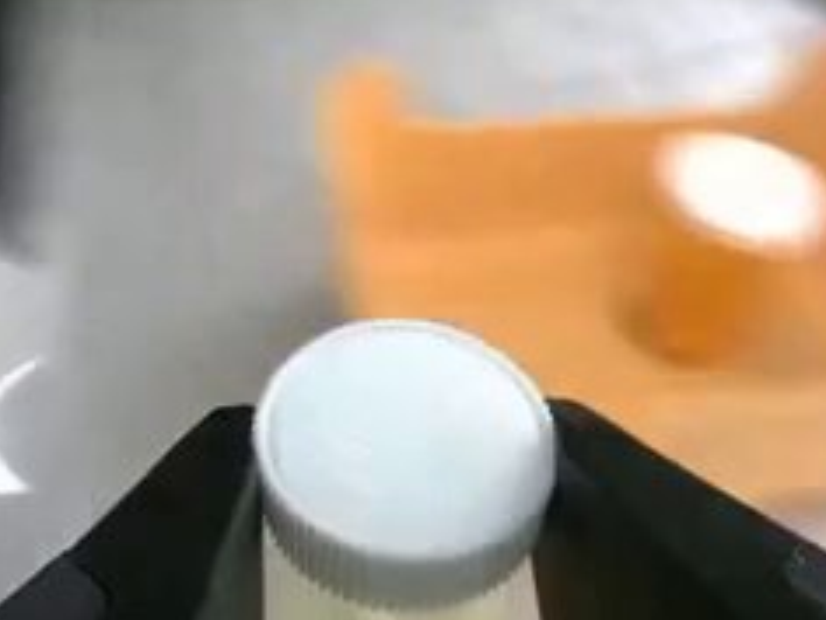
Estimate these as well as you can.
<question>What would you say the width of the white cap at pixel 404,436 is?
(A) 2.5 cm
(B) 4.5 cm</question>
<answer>A</answer>
